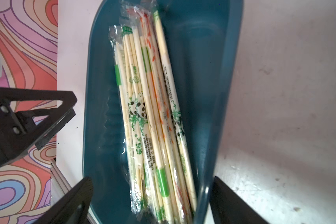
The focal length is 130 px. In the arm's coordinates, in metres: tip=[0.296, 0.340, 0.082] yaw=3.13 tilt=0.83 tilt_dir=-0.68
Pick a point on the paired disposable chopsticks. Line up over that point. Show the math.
Paired disposable chopsticks: at (149, 113)
Spot straight below the gripper: (187, 161)
Error right in the picture ≈ -0.037 m
Error up in the picture ≈ 0.047 m
Picture right, in the arm's axes = (cos(yaw), sin(yaw)) = (cos(3.13), sin(3.13)) = (-1.000, 0.012)
Picture up, in the arm's axes = (-sin(yaw), cos(yaw)) = (-0.012, -1.000)
Move = error right · picture right + error up · picture up = -0.037 · (-1.000, 0.012) + 0.047 · (-0.012, -1.000) = (0.036, -0.047) m
Goal = tip + move = (0.296, 0.340) + (0.036, -0.047) = (0.332, 0.293) m
Distance to move = √(0.036² + (-0.047)²) = 0.059 m
Lined up before moving (within 0.02 m)? 0.059 ≥ 0.02, so no
